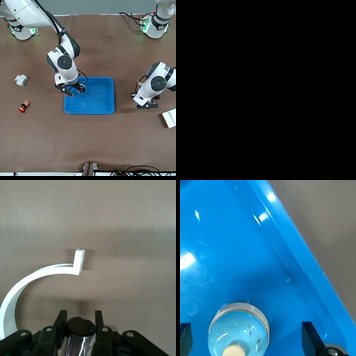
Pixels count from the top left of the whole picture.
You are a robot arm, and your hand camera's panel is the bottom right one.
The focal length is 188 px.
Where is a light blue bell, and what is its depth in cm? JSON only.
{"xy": [238, 340], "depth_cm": 17.0}
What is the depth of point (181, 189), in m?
0.188
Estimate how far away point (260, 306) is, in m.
0.204
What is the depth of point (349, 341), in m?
0.175
